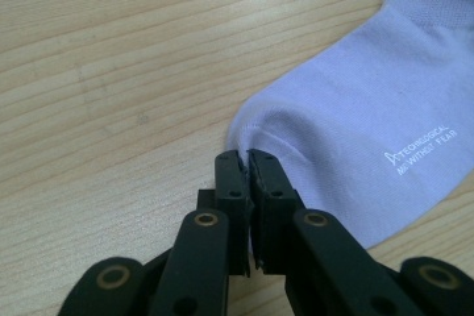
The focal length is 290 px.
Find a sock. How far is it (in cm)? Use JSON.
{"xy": [371, 121], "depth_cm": 10.8}
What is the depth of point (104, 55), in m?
0.133
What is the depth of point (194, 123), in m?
0.123
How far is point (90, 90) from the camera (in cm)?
12.6
